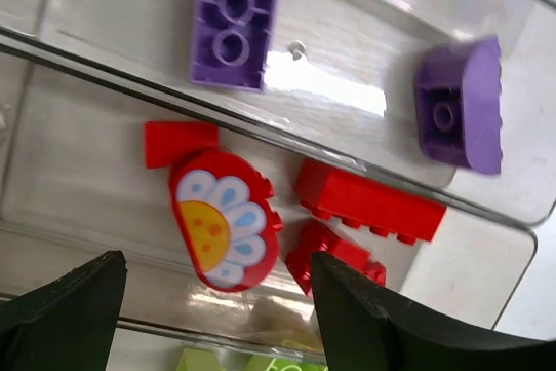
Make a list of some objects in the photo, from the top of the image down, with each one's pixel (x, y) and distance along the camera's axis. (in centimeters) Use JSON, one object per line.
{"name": "purple toy brick", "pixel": [458, 85], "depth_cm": 17.7}
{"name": "red toy brick", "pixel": [166, 144], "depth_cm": 17.9}
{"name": "red toy brick", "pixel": [326, 191], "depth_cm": 17.5}
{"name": "red flower toy block", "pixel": [228, 225], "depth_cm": 16.8}
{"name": "red flower toy block", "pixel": [315, 236], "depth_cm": 19.4}

